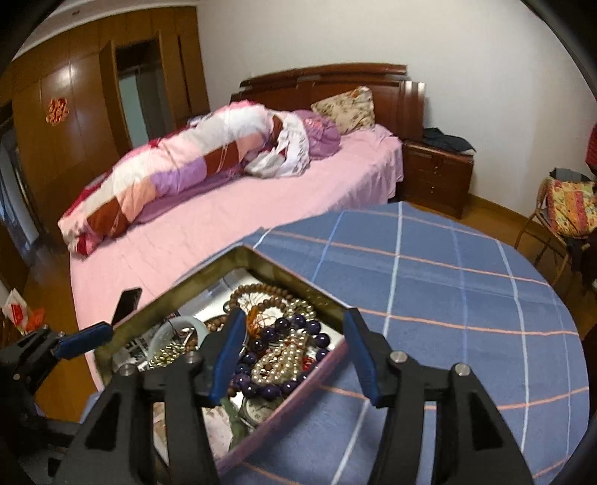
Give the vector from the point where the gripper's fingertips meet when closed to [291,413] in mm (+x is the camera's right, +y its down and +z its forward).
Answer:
(0, 91, 22)

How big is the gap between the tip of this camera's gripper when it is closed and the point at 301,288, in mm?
79

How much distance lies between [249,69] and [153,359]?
111.35 inches

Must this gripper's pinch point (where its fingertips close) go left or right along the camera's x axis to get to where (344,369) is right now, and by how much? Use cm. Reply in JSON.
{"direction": "right", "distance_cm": 4.6}

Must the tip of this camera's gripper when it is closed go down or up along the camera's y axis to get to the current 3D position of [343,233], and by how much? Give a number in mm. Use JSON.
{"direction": "up", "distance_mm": 66}

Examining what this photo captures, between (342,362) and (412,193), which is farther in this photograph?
(412,193)

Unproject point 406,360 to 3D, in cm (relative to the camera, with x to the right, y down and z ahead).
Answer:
(4.2, 3.8, 7.0)

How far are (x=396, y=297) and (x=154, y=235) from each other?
726 millimetres

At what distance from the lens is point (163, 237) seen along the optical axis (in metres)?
0.64

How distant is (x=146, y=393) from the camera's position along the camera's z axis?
0.197 ft

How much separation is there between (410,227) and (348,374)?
23.1 centimetres

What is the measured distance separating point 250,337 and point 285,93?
2.21 meters

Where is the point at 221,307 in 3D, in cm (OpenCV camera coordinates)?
(-7.4, 5.5, 23.1)

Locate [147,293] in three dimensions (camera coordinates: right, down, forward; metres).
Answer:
(-0.340, 0.091, 0.460)

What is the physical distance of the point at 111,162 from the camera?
70.83 inches

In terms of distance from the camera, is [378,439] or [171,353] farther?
[171,353]

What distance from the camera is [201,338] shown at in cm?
16.6

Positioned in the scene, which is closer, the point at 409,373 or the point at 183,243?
the point at 409,373

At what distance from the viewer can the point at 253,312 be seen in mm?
219

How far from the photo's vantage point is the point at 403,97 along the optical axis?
3.973 feet

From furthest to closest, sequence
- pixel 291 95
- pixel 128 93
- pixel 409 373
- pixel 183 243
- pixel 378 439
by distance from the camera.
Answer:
pixel 128 93
pixel 291 95
pixel 183 243
pixel 378 439
pixel 409 373

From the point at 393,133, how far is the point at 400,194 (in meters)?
0.47

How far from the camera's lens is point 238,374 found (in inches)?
6.35

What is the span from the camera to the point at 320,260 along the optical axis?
28.0 centimetres

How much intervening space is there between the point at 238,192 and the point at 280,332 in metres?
0.74

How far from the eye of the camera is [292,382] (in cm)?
14.1

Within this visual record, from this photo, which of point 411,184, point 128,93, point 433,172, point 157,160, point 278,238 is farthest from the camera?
point 128,93
